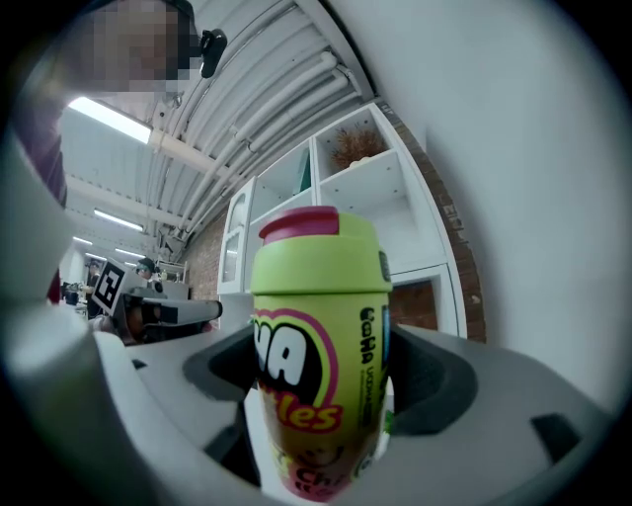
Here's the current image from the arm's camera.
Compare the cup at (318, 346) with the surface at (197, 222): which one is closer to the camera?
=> The cup at (318, 346).
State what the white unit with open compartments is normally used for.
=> Storing or displaying things
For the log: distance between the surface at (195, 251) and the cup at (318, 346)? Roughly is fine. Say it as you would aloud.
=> Three thousand five hundred thirty-six millimetres.
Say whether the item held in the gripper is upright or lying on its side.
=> Upright
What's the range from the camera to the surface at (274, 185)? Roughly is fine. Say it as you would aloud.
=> Eight hundred forty-nine millimetres.
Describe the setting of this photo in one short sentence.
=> It is an indoor room with white walls, exposed ceiling pipes and strip lights.
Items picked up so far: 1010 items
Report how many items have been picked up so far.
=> 1010 items
